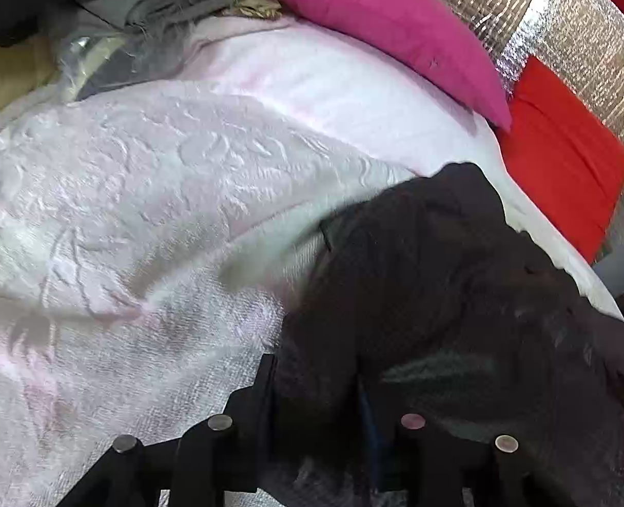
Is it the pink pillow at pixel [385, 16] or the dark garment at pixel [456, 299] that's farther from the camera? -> The pink pillow.
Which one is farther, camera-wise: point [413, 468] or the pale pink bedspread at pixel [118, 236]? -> The pale pink bedspread at pixel [118, 236].
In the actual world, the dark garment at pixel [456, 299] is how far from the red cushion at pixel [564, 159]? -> 26.0 in.
